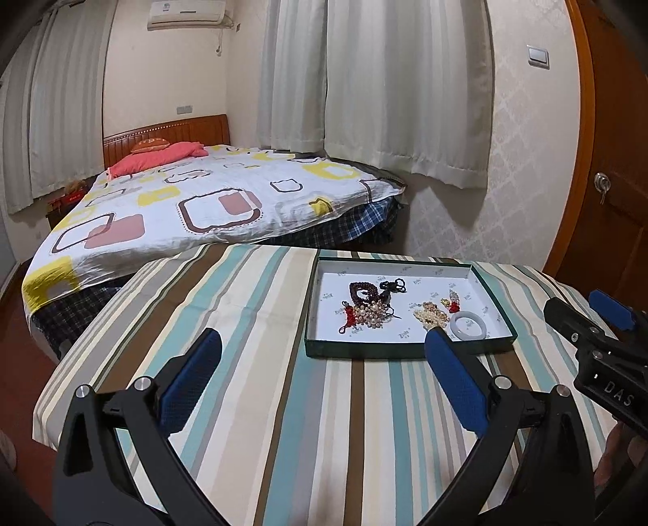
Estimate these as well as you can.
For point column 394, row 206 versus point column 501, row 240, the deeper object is point column 394, row 206.
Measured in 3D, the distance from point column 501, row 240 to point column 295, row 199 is 82 centimeters.
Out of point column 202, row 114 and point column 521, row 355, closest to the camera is point column 521, row 355.
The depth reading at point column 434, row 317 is 38 centimeters.
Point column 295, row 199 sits 84 centimeters from the camera.
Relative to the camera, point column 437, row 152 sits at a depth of 84 centimeters.
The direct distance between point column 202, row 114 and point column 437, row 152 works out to 243 centimeters.
